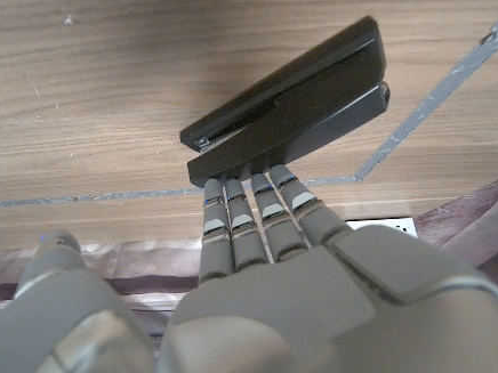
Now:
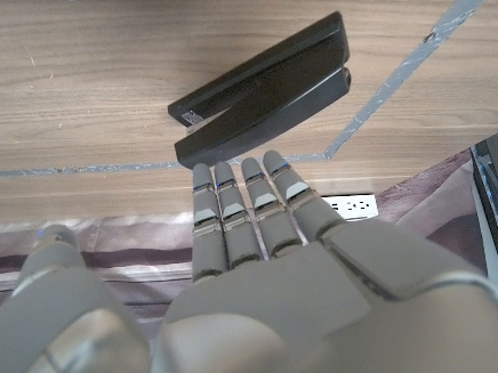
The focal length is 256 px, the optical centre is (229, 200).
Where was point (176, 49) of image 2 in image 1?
[185, 70]
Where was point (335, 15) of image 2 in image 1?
[368, 20]
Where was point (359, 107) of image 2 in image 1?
[396, 124]
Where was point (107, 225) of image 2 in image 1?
[127, 250]
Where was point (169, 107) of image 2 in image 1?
[181, 133]
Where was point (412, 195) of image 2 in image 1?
[457, 218]
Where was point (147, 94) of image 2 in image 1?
[157, 119]
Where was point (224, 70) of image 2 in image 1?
[239, 90]
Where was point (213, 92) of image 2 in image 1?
[227, 115]
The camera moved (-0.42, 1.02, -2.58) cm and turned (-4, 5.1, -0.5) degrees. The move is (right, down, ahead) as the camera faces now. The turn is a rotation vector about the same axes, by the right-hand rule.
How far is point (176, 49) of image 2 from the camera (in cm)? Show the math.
Match in image 1: (185, 70)
Lens distortion: small, but non-square pixels can throw off triangulation
Depth by eye ≈ 17.7 cm
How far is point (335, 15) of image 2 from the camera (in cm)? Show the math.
Match in image 1: (368, 20)
Lens distortion: small, but non-square pixels can throw off triangulation
Depth by eye ≈ 15.8 cm
